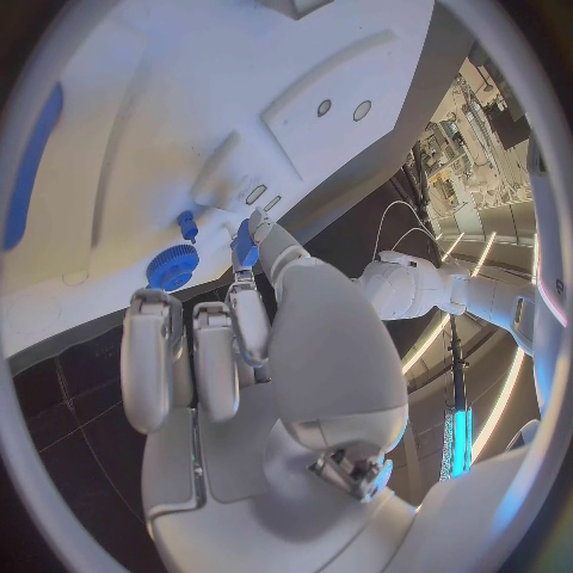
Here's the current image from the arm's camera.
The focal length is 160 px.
- the small blue peg near column 188, row 222-the blue gear near column 174, row 266 closer to camera: small blue peg
- closest to lens, the point at column 349, row 145 or the point at column 146, row 192: point at column 146, row 192
- range to the point at column 333, row 158 (cm): 16.3
- the point at column 160, row 203 depth (cm): 8.8
- viewer distance to the point at column 356, row 140 (cm): 14.6
- 3D distance between the blue gear near column 174, row 266 and the small blue peg near column 188, row 222 (cm): 5.0
- the point at column 267, row 130 camera range (cm): 9.3
